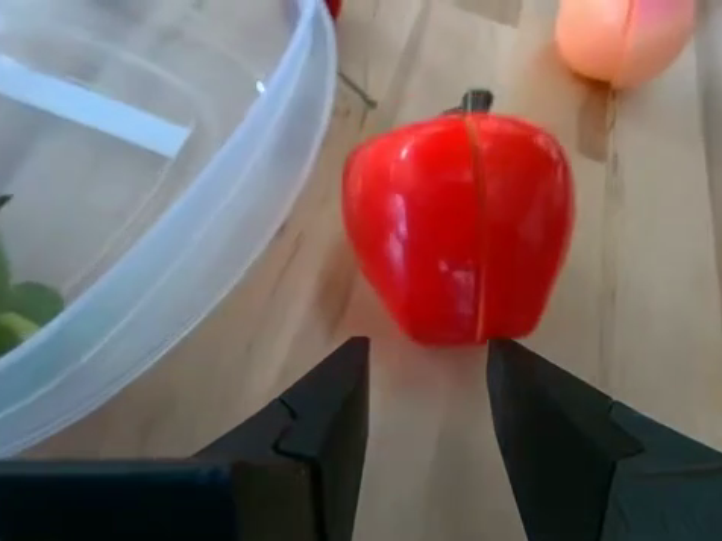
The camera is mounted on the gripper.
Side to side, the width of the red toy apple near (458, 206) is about 4.8 cm.
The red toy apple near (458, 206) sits 9.3 cm from the camera.
